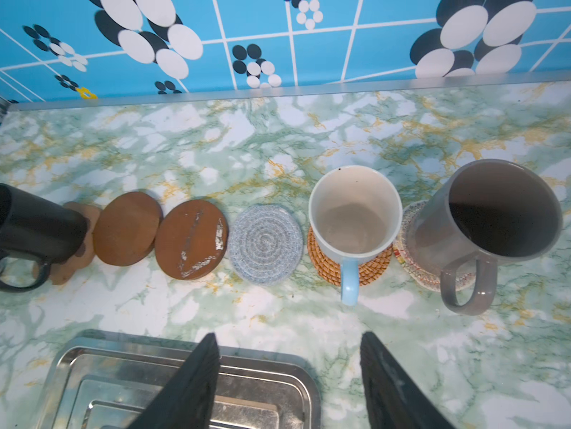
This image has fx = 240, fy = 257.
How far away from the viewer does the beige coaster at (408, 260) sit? 11.5in
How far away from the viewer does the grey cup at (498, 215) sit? 9.2in
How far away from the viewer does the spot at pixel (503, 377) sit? 9.7in
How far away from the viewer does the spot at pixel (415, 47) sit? 14.2in
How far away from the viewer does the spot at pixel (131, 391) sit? 11.9in
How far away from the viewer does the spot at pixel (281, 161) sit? 14.6in
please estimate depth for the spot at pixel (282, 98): 16.2in
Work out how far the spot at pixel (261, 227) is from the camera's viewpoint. 13.2in
